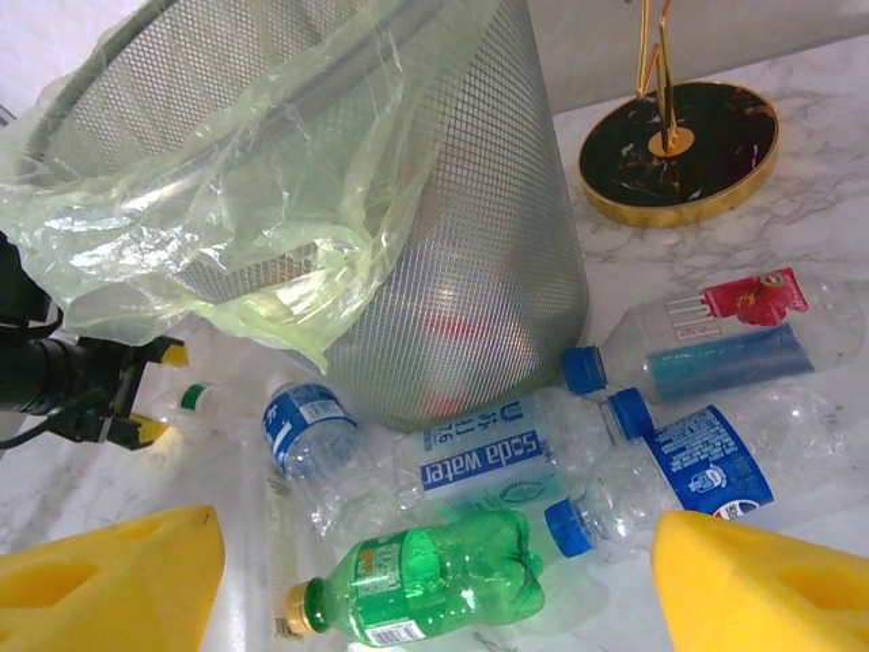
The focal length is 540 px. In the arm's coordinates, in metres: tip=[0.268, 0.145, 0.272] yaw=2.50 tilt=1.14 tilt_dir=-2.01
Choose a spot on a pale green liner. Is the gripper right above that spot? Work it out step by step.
Pale green liner: at (319, 177)
Where the gripper would land: below the image
Error right in the image ~ -0.039 m
Error up in the image ~ 0.116 m
Image right, in the arm's axes = (cos(yaw), sin(yaw)) = (cos(2.50), sin(2.50)) = (-0.801, 0.598)
Image up, in the arm's axes = (-sin(yaw), cos(yaw)) = (-0.598, -0.801)
Move = error right * image right + error up * image up = -0.039 * (-0.801, 0.598) + 0.116 * (-0.598, -0.801) = (-0.038, -0.116) m
New position = tip + move = (0.268, 0.145) + (-0.038, -0.116) = (0.230, 0.029) m
Length of the move = sqrt((-0.038)**2 + (-0.116)**2) = 0.122 m
Lined up (within 0.02 m)? 0.122 >= 0.02, so no
